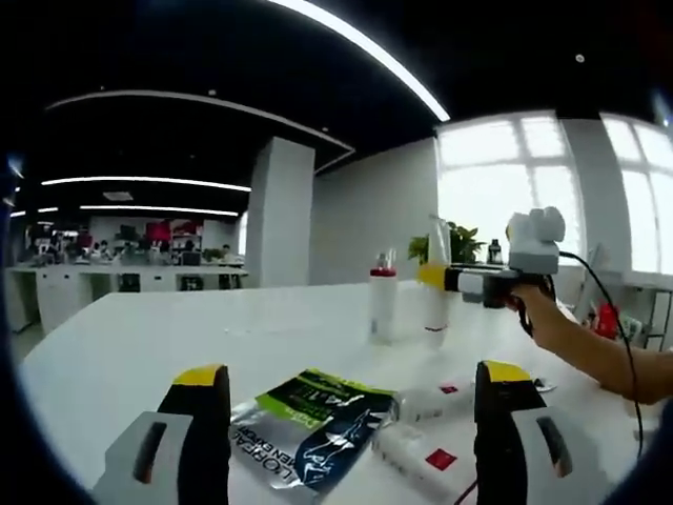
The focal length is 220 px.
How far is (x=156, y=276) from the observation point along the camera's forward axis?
4.923 feet

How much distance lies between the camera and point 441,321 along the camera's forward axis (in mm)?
282

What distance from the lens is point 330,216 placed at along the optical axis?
3820mm

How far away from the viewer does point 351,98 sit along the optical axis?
2.046 metres

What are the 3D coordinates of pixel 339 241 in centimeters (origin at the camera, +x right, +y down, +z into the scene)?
(-14.3, -39.0, 363.8)

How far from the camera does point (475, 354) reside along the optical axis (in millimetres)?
300

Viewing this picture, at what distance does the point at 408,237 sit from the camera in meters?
2.681

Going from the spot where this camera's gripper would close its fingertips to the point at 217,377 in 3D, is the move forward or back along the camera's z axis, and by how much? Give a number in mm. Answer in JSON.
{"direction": "back", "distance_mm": 42}

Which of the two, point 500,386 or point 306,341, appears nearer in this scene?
point 500,386

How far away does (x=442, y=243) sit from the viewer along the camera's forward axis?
0.277 m

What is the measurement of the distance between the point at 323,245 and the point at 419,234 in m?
1.876

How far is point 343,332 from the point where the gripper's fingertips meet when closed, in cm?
31.6

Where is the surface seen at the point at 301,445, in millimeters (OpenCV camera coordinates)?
(-35, 137, 125)

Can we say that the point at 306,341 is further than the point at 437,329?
Yes

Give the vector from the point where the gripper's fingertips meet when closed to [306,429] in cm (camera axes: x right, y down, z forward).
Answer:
(-3.2, 8.6, 2.2)

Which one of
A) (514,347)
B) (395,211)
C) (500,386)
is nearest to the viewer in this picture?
(500,386)

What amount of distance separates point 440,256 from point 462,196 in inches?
91.40

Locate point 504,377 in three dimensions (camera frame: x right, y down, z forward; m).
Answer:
(0.068, 0.048, 0.070)

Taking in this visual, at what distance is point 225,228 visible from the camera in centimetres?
485.3

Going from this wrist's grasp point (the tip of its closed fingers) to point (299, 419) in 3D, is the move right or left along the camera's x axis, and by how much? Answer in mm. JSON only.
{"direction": "left", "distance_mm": 40}

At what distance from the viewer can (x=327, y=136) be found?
2.691 meters

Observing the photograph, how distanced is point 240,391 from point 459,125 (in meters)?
3.011

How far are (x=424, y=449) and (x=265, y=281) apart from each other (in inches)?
107.00

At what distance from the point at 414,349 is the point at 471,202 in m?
2.278

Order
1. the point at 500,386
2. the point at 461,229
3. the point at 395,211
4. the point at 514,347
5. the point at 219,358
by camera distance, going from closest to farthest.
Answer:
the point at 500,386 < the point at 219,358 < the point at 514,347 < the point at 461,229 < the point at 395,211

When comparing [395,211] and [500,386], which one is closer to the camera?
[500,386]

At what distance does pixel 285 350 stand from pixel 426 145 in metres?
2.907
